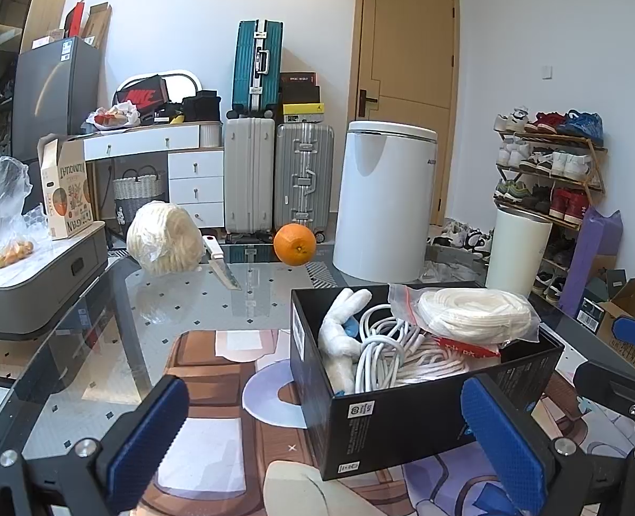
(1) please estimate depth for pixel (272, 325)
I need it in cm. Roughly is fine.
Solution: 33 centimetres or so.
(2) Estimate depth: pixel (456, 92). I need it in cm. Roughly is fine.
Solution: 231 centimetres, roughly.
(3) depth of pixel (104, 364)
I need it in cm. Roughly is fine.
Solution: 24 centimetres or so.
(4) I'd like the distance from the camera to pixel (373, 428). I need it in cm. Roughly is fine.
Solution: Close to 15 centimetres.
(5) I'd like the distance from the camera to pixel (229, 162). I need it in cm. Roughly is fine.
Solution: Approximately 182 centimetres.
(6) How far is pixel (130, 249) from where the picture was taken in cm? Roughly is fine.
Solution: Roughly 41 centimetres.
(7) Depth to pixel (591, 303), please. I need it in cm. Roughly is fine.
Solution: Looks like 102 centimetres.
